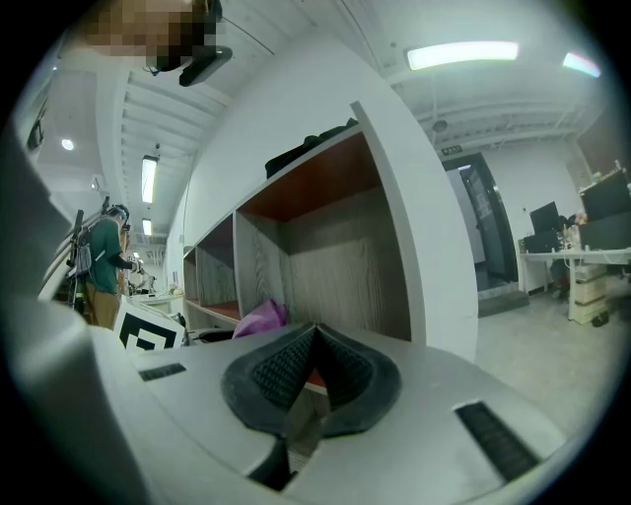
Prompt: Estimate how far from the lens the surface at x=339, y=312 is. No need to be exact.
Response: Somewhere near 274 mm.

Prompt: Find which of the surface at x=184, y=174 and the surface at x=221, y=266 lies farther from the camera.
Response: I'd go with the surface at x=184, y=174.

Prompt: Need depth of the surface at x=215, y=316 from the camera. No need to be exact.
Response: Its depth is about 316 mm.

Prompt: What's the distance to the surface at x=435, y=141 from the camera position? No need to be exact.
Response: 1606 mm.

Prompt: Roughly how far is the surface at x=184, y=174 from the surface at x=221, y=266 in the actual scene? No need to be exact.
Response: Best guess: 2533 mm.

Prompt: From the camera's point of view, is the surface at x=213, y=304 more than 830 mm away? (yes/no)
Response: No.

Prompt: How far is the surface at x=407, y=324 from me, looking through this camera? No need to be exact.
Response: It's roughly 203 mm from the lens.

